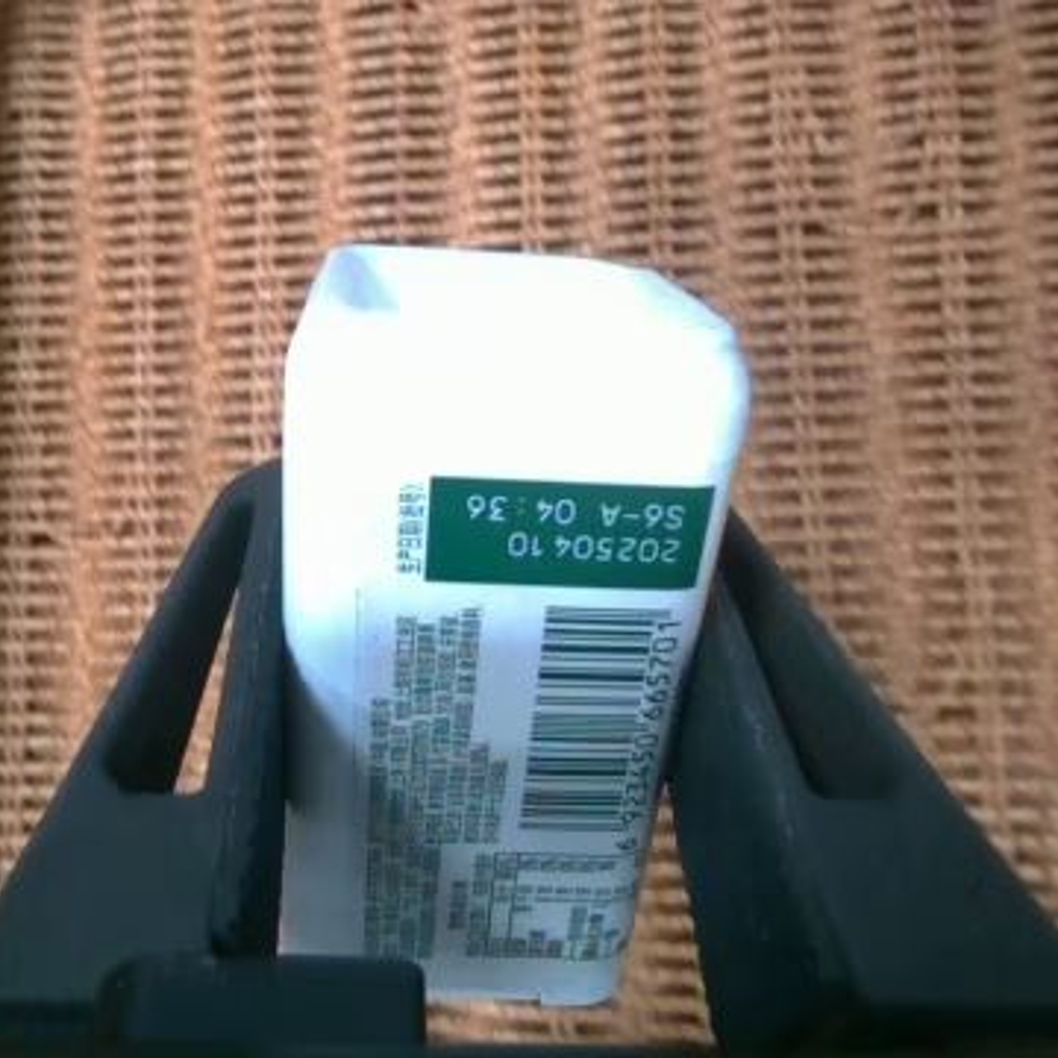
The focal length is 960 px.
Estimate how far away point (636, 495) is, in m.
0.092
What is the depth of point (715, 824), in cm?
9.9
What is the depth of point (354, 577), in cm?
9.7
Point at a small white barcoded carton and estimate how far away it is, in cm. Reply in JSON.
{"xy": [512, 412], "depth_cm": 8.9}
